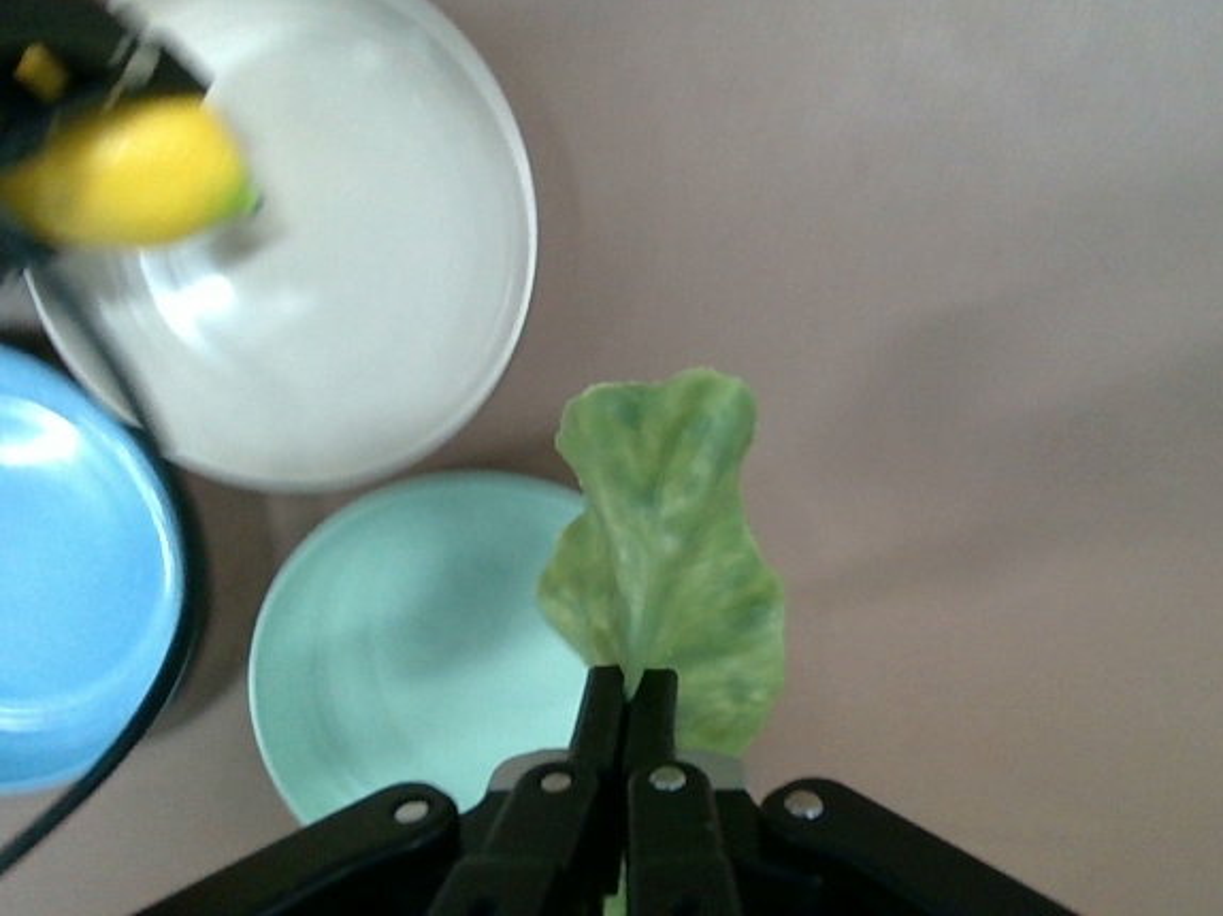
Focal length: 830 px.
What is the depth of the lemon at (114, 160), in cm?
25.1
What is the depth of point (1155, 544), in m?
0.346
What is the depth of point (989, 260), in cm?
32.6
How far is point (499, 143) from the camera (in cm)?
30.9
